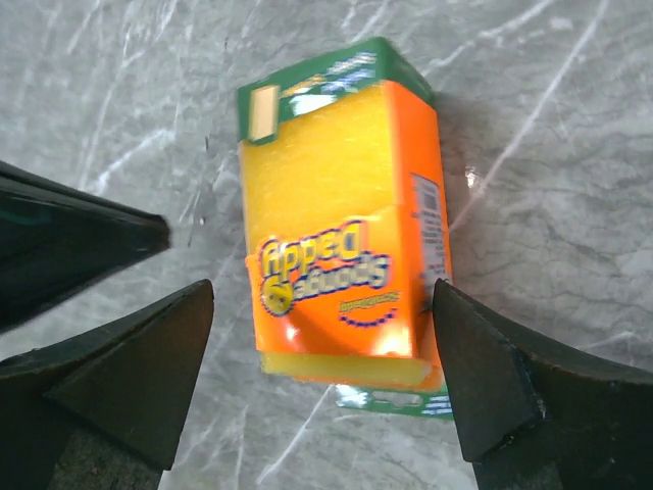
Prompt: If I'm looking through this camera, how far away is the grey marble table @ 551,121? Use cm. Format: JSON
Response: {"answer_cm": 17.4}

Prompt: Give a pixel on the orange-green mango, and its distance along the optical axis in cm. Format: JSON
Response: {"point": null, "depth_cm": null}

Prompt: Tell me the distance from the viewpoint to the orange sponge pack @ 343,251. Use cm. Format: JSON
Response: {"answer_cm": 14.7}

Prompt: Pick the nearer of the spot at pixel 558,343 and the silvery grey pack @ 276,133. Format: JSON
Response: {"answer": null}

